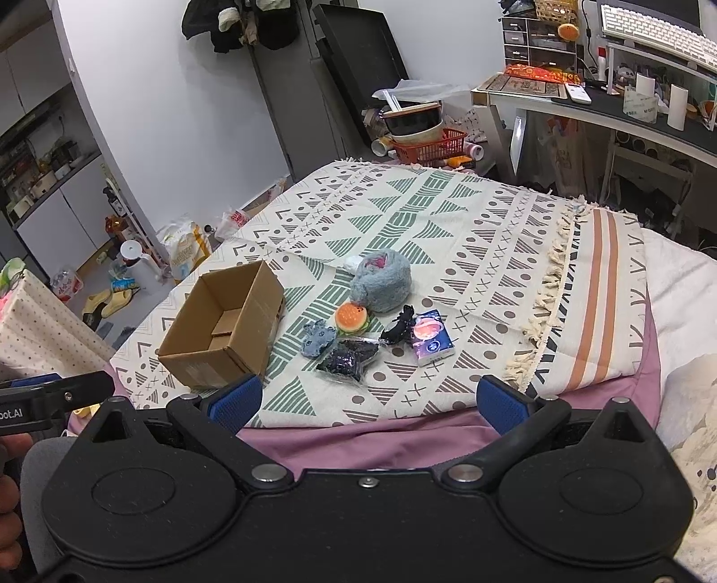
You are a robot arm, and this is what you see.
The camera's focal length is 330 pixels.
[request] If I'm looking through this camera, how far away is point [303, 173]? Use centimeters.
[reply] 195.0 cm
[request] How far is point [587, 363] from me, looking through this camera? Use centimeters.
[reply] 36.7 cm
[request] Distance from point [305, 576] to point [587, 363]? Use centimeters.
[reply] 45.0 cm
